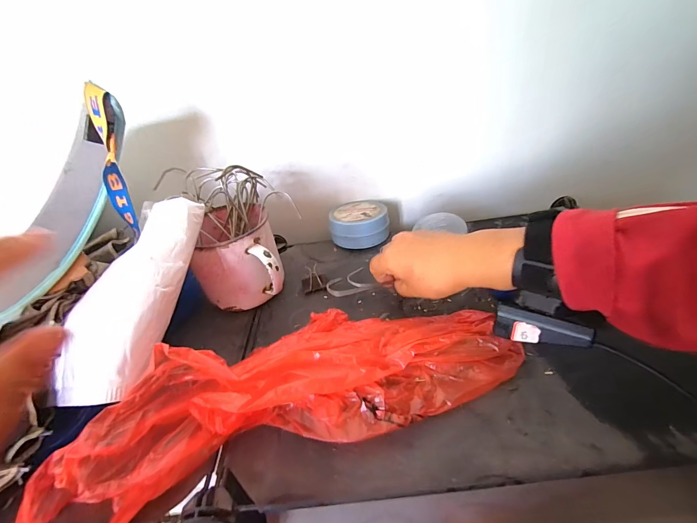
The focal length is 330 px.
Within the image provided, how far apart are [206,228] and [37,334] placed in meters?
0.300

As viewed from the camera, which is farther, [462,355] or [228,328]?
[228,328]

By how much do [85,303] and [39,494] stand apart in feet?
0.513

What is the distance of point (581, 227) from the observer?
22.6cm

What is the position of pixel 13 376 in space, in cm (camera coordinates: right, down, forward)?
(-14.0, 4.8, 13.7)

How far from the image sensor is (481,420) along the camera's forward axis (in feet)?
0.901

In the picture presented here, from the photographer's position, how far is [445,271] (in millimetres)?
304

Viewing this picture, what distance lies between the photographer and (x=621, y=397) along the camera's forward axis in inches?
10.69

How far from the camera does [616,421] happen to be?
0.264 metres

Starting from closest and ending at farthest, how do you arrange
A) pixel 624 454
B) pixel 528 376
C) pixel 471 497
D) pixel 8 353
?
1. pixel 8 353
2. pixel 624 454
3. pixel 528 376
4. pixel 471 497

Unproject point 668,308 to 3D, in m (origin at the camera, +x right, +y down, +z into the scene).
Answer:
(0.186, 0.027, 0.191)

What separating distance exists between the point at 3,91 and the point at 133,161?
158 millimetres

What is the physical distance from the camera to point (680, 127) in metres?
0.561

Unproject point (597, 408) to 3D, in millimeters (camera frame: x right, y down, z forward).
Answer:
(206, 121, 272)

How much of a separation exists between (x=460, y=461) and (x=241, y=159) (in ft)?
1.572

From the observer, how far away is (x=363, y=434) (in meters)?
0.259

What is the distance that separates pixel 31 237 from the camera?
146mm

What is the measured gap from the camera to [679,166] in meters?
0.574

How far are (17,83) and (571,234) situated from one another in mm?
629

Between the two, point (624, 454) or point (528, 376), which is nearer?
point (624, 454)

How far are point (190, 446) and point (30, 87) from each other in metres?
0.497

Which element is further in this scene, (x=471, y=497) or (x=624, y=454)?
(x=471, y=497)

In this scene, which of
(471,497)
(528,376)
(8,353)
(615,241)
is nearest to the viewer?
(8,353)
